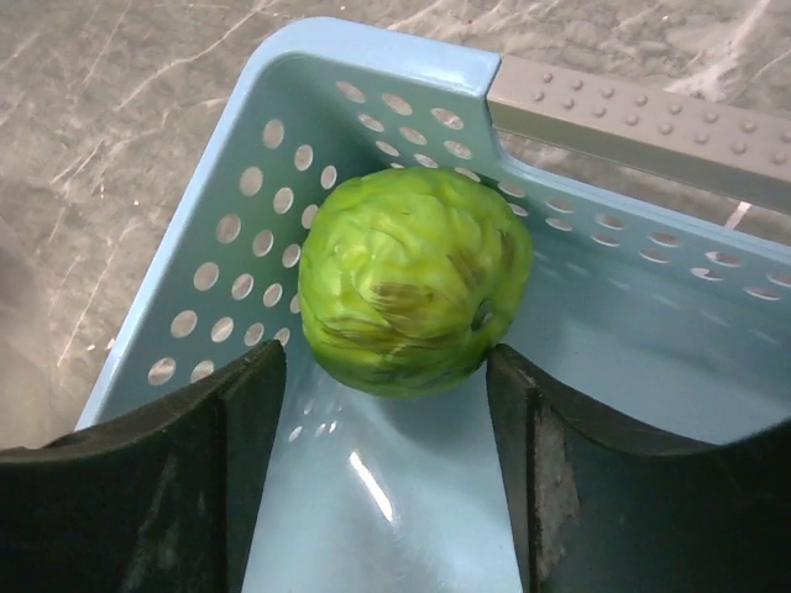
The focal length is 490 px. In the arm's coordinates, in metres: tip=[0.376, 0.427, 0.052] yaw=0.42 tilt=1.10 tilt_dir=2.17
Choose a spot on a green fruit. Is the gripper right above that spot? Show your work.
Green fruit: at (415, 262)
Going straight down, the gripper lands at: (394, 347)
Error right in the image ≈ 0.017 m
Error up in the image ≈ 0.018 m
Image right, in the arm's axes = (cos(yaw), sin(yaw)) = (cos(0.42), sin(0.42)) = (0.913, 0.408)
Image up, in the arm's axes = (-sin(yaw), cos(yaw)) = (-0.408, 0.913)
Move = error right × image right + error up × image up = 0.017 × (0.913, 0.408) + 0.018 × (-0.408, 0.913) = (0.008, 0.023) m
New position = tip + move = (0.376, 0.427) + (0.008, 0.023) = (0.384, 0.450) m
Length of the move = √(0.008² + 0.023²) = 0.024 m
Lined up (within 0.02 m)? 0.024 ≥ 0.02, so no
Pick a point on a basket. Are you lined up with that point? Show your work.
Basket: at (658, 309)
Going straight down, the gripper lands at: (394, 347)
Error right in the image ≈ 0.080 m
Error up in the image ≈ 0.014 m
Image right, in the arm's axes = (cos(yaw), sin(yaw)) = (cos(0.42), sin(0.42)) = (0.913, 0.408)
Image up, in the arm's axes = (-sin(yaw), cos(yaw)) = (-0.408, 0.913)
Move = error right × image right + error up × image up = 0.080 × (0.913, 0.408) + 0.014 × (-0.408, 0.913) = (0.067, 0.045) m
New position = tip + move = (0.376, 0.427) + (0.067, 0.045) = (0.443, 0.472) m
Length of the move = √(0.067² + 0.045²) = 0.081 m
Lined up (within 0.02 m)? 0.081 ≥ 0.02, so no
